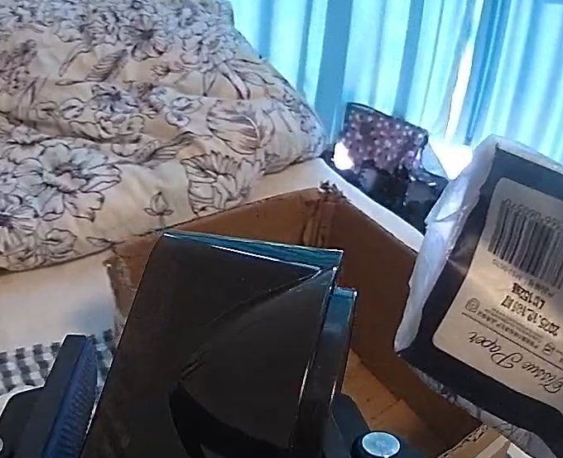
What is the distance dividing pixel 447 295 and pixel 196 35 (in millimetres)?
752

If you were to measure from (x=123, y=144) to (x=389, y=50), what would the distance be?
1.610 m

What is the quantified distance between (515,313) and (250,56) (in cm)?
73.3

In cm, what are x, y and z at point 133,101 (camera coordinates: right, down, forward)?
(-20.3, -17.9, 67.5)

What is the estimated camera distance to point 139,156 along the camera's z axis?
62.3 cm

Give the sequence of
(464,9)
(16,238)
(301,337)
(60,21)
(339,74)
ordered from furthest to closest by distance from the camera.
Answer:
(464,9) → (339,74) → (60,21) → (16,238) → (301,337)

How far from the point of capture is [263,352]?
3.52 inches

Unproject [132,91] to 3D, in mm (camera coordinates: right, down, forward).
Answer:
(-210, -198, 691)

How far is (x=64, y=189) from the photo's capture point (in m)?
0.562

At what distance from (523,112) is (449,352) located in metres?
2.231

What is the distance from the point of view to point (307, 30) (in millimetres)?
1633

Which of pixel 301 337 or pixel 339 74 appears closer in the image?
pixel 301 337

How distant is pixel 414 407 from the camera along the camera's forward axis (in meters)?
0.444

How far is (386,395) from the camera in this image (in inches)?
18.25

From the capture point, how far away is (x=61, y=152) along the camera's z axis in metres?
0.593

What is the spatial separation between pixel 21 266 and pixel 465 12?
2.116 m

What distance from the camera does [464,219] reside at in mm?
147

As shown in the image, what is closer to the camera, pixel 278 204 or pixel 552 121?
pixel 278 204

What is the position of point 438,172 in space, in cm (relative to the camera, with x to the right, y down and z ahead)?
(67.1, -23.1, 208.7)

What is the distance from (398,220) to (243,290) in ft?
2.118

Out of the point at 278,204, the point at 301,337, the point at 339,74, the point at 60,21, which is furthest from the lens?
the point at 339,74

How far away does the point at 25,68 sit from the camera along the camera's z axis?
65.9 centimetres

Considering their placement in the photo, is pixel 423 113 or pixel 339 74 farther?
pixel 423 113
